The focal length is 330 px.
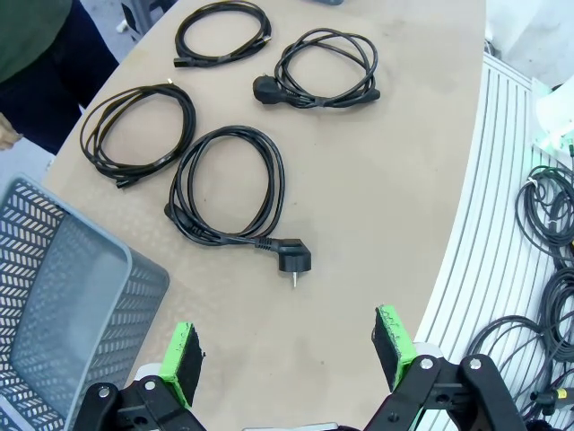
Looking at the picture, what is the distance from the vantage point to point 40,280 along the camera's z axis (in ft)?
1.239

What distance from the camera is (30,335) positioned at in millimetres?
354

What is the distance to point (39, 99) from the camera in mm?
578

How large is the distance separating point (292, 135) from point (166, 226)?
0.686ft

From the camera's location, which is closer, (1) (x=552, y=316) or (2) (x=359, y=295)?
(2) (x=359, y=295)

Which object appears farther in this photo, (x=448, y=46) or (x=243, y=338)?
(x=448, y=46)

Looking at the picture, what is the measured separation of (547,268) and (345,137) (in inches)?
20.84

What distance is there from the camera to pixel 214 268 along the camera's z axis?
388 mm

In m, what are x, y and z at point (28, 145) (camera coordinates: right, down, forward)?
(-1.515, -0.436, 1.440)

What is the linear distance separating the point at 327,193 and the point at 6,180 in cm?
197.2

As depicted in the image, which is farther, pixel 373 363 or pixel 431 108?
pixel 431 108

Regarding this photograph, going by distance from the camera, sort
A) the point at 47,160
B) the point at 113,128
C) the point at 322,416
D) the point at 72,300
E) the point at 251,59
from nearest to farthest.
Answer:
the point at 322,416, the point at 72,300, the point at 113,128, the point at 251,59, the point at 47,160

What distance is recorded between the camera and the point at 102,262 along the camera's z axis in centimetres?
38.5

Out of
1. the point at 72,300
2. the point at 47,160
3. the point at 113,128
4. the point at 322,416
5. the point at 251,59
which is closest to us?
the point at 322,416

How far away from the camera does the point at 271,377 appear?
0.354m

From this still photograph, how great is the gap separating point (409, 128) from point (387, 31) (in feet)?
0.683

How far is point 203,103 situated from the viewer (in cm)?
45.1

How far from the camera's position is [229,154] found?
427mm

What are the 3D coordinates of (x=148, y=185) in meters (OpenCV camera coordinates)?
(-0.189, -0.046, 0.417)

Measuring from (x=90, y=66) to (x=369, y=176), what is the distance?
757mm

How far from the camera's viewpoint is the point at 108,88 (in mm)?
465

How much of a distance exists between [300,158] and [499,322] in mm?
474

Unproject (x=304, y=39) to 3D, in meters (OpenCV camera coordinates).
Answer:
(0.031, -0.300, 0.483)
